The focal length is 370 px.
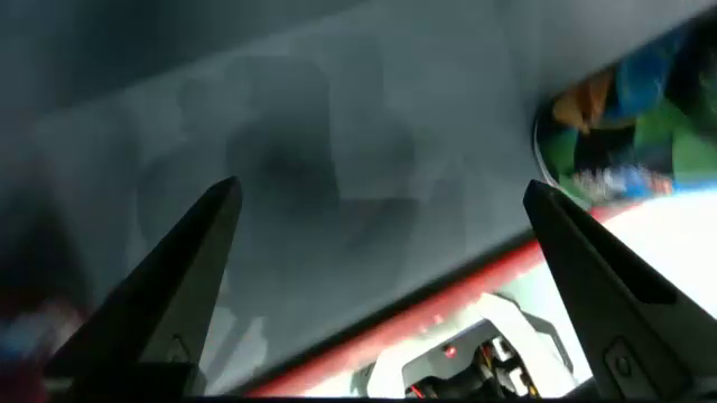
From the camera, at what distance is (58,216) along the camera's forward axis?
0.516 ft

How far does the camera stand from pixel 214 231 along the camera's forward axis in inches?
4.10

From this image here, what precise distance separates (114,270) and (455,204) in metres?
0.159

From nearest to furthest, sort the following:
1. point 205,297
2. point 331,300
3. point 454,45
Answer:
point 205,297, point 331,300, point 454,45

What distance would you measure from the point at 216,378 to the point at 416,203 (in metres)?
0.120

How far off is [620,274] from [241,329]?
14.1 cm

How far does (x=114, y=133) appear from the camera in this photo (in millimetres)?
164

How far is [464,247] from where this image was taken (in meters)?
0.178

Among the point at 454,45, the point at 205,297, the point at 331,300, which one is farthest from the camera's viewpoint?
the point at 454,45

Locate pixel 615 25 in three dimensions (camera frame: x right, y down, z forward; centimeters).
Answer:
(14.6, -10.4, 20.6)

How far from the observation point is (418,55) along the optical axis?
0.188 m

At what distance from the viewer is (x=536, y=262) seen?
0.187m

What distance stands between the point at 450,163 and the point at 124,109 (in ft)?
0.515

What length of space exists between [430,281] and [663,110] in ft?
0.371

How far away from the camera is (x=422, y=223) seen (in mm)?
177

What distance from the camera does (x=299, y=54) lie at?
0.180 meters

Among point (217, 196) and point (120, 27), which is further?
point (120, 27)

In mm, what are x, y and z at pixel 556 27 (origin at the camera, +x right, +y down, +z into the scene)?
(109, -100, 200)

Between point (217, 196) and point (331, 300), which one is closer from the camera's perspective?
point (217, 196)

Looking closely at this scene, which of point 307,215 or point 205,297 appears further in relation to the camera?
point 307,215

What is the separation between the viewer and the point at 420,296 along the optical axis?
0.174 m

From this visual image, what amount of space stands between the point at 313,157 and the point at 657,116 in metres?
0.139

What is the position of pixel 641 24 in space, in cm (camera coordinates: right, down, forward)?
(16.3, -10.6, 20.9)
